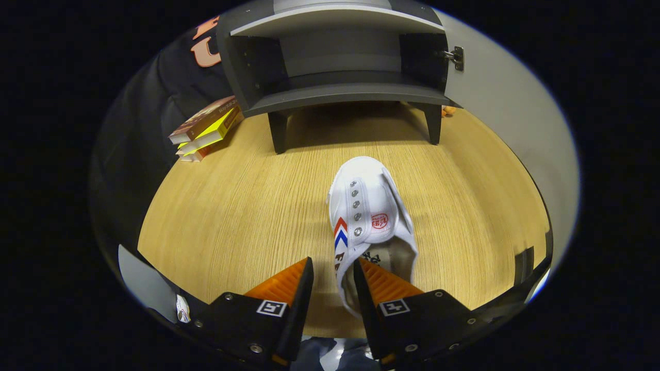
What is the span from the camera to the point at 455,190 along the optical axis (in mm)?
225

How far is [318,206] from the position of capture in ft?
0.77

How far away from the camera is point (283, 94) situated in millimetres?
244

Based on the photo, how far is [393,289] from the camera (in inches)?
3.46

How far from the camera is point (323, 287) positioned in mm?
162

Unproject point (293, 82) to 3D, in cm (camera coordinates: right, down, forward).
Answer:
(-9.8, -29.9, 31.2)

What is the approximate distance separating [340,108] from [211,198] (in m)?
0.43

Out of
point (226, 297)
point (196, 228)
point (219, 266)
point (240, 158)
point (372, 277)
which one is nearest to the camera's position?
point (226, 297)

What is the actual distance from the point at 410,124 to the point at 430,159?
0.490 feet

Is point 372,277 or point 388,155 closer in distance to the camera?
point 372,277

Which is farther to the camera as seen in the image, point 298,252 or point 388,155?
point 388,155

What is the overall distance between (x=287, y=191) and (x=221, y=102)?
0.47 m

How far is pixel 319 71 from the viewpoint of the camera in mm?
390

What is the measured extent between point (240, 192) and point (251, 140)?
0.20 meters

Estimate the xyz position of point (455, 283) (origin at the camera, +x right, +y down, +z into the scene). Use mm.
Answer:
(149, 130, 137)

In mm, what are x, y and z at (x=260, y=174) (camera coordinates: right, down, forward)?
(-138, -37, 293)

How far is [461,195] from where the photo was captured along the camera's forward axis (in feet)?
0.71

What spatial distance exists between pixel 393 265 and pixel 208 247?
27.2 cm

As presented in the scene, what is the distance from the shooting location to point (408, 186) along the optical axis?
0.24 meters

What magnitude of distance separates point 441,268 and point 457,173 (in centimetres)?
19.6

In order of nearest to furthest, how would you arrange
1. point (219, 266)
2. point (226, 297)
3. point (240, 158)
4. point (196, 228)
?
point (226, 297), point (219, 266), point (196, 228), point (240, 158)

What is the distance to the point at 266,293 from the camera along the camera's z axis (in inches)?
3.27

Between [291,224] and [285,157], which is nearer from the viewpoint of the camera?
[291,224]
